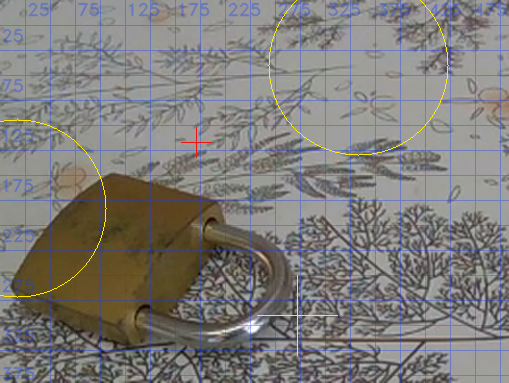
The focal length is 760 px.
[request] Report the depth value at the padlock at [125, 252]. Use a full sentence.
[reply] Relative to the camera, the padlock at [125, 252] sits at a depth of 0.201 metres.
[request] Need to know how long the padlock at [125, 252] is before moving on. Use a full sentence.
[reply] Judging from the image, the padlock at [125, 252] is about 0.071 metres long.
